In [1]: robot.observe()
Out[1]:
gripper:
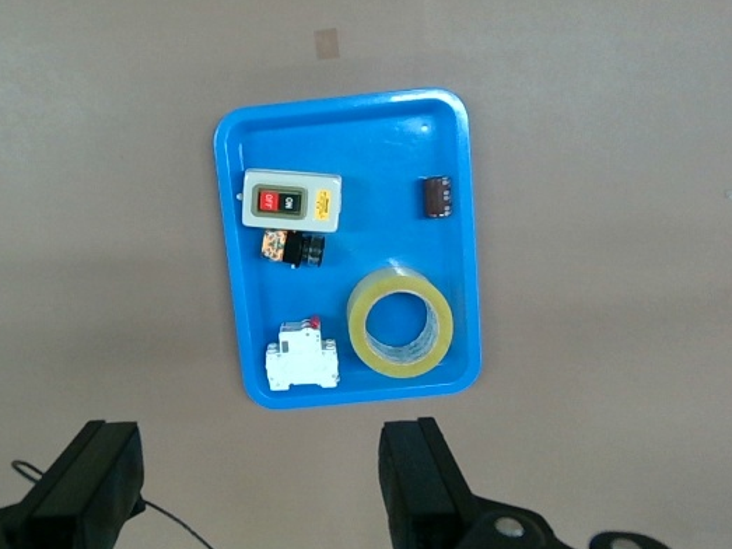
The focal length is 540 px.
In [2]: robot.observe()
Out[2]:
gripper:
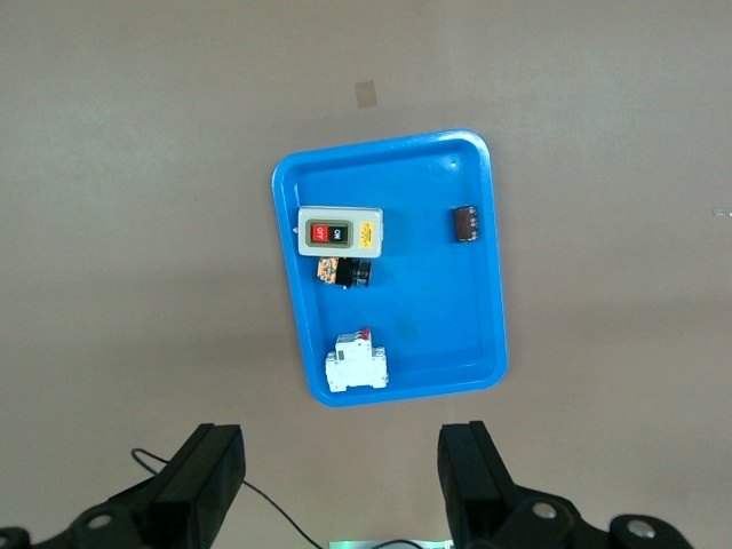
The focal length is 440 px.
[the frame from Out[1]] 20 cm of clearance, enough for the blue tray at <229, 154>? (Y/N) N
